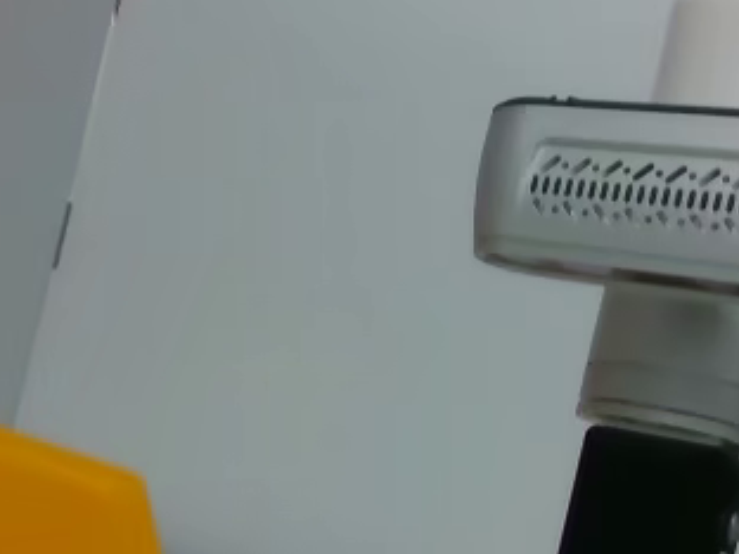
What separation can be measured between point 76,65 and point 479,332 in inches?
11.52

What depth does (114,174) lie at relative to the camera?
90.9 cm

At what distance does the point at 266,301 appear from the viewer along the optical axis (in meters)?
0.892

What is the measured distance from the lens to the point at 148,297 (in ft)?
2.969

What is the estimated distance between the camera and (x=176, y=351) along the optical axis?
2.956 feet

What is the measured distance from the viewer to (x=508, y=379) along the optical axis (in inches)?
34.10

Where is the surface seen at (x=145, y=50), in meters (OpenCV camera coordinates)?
(-0.140, -0.142, 0.907)

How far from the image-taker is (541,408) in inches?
33.97

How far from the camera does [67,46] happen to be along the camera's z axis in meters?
0.859

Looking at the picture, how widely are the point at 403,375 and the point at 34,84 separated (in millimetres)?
279

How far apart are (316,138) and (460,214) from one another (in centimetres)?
10.0

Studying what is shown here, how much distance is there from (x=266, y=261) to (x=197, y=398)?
0.097 meters

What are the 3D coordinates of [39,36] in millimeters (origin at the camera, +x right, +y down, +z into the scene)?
(-188, -137, 818)

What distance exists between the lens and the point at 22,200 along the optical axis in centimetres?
85.0

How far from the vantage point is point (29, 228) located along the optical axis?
2.857 feet

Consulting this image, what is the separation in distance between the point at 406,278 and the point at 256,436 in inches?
5.32

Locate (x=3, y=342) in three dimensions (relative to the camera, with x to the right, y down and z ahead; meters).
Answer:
(-0.225, 0.040, 0.873)

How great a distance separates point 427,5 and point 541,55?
73 mm
